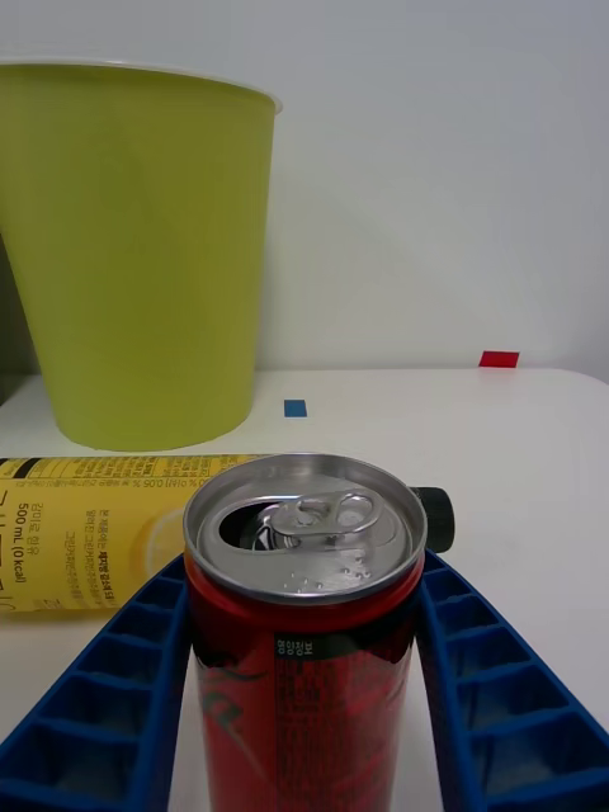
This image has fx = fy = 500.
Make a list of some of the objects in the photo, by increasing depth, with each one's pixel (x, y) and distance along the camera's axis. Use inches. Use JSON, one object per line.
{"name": "yellow plastic bottle", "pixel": [85, 532], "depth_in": 7.4}
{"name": "yellow-green trash bin", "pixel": [133, 201], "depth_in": 10.9}

